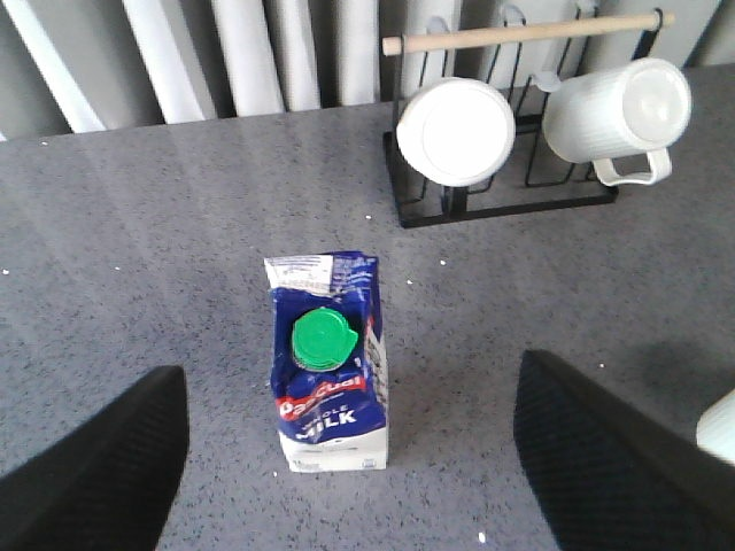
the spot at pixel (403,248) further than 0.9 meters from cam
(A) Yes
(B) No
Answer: (B) No
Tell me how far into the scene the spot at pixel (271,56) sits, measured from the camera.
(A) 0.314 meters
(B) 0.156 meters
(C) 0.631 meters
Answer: (C) 0.631 meters
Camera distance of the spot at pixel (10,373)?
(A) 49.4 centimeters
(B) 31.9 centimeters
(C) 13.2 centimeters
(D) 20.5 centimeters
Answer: (A) 49.4 centimeters
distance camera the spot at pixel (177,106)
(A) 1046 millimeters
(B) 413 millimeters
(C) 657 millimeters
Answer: (C) 657 millimeters
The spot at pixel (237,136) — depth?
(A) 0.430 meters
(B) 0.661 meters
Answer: (B) 0.661 meters
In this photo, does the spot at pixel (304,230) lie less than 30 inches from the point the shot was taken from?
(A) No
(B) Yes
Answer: (B) Yes
